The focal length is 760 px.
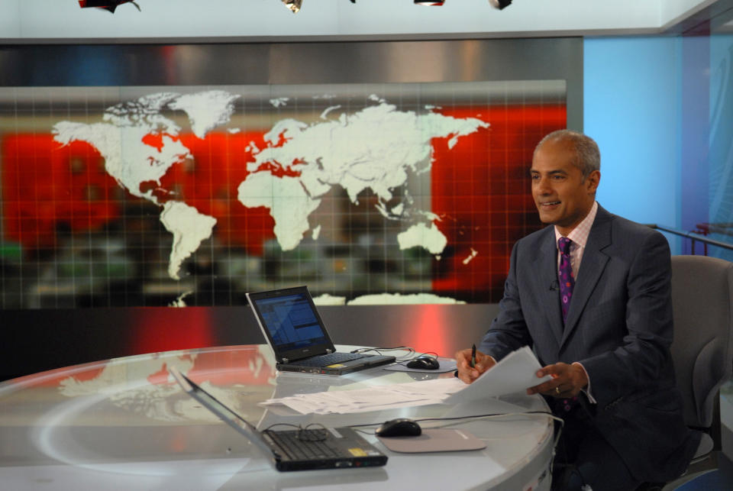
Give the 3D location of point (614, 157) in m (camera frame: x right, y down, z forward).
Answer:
(1.52, -0.54, 4.70)

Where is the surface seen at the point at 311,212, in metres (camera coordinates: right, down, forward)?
(-0.34, -0.20, 4.75)

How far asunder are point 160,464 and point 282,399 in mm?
495

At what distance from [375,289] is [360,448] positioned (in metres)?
3.43

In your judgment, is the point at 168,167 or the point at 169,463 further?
the point at 168,167

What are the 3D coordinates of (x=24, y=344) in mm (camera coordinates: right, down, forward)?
(-2161, 626, 4824)

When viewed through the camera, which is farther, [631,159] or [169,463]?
[631,159]

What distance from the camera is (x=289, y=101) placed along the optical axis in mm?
4707

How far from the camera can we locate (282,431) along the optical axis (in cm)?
149

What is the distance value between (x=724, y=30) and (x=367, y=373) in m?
3.03

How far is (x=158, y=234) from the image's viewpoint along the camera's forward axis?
4.76 metres

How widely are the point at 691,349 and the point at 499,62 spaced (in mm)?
2891

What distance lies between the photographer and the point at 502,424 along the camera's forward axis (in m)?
1.58

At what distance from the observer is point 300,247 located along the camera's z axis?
4758mm

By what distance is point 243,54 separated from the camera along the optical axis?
4.68 m

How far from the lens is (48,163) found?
4766 millimetres

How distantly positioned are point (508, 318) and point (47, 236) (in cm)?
350

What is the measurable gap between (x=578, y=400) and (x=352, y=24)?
328cm

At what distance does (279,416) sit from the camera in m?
1.66

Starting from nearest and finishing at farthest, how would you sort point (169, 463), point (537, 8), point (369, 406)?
1. point (169, 463)
2. point (369, 406)
3. point (537, 8)

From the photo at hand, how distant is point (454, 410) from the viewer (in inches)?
67.2

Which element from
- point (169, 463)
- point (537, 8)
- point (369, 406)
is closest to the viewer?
point (169, 463)

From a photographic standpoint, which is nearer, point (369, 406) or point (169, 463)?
point (169, 463)
